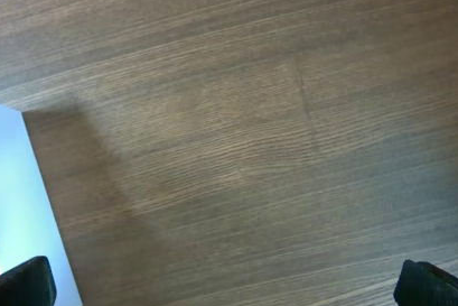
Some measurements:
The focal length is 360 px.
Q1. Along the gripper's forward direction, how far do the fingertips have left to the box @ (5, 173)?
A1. 6.8 inches in the pointing direction.

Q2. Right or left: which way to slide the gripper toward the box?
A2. Easy: left.

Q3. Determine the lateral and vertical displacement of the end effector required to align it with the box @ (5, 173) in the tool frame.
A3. Move 7.2 inches to the left and 2.7 inches down.

